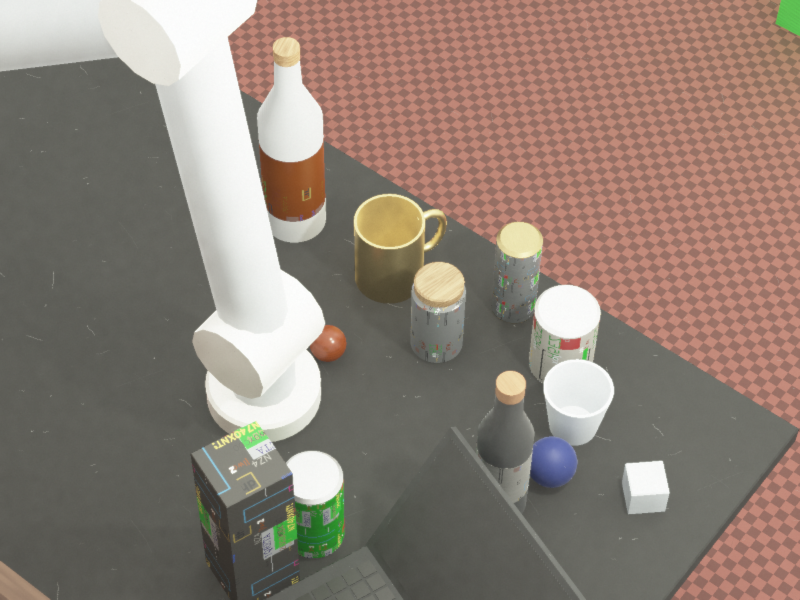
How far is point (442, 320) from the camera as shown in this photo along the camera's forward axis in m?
2.16

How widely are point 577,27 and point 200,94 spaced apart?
85.88 inches

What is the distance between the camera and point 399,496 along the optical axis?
6.969 feet

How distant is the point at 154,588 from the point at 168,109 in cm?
54.7

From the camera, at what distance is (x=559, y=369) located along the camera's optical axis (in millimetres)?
2144

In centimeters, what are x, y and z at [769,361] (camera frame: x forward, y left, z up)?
(337.9, -65.5, -10.9)

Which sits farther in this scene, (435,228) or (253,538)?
(435,228)

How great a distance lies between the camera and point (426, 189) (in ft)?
11.85

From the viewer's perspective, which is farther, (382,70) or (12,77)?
(382,70)

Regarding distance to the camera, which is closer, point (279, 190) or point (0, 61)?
point (0, 61)

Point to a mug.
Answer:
[391,229]

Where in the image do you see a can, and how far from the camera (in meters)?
(563,328), 2.129 meters

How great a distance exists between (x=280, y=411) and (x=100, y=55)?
51.0 cm

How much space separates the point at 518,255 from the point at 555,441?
0.22 metres

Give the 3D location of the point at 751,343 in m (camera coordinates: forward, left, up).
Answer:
(3.402, -0.627, -0.078)

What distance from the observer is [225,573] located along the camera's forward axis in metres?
2.00

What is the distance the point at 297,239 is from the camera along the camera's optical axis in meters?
2.34

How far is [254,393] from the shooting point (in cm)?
208.2

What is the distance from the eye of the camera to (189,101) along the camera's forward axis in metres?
1.80
